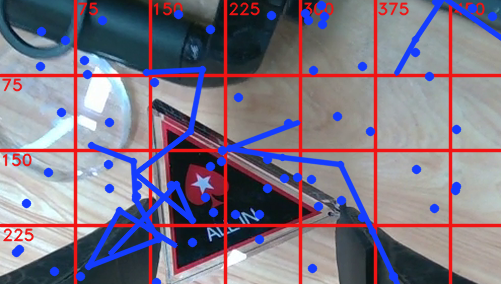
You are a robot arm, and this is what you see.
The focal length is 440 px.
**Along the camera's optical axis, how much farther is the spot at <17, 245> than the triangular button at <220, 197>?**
approx. 62 mm

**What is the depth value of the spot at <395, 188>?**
approx. 181 mm

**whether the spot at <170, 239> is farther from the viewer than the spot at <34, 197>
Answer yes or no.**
no

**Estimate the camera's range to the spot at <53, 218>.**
approx. 197 mm

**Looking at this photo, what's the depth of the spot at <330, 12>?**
approx. 158 mm

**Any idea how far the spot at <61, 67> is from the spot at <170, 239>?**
approx. 80 mm

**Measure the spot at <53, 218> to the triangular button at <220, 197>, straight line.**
approx. 98 mm

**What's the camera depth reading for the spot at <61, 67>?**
approx. 171 mm

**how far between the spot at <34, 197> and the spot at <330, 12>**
approx. 148 mm

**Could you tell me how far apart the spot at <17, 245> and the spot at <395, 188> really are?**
approx. 174 mm

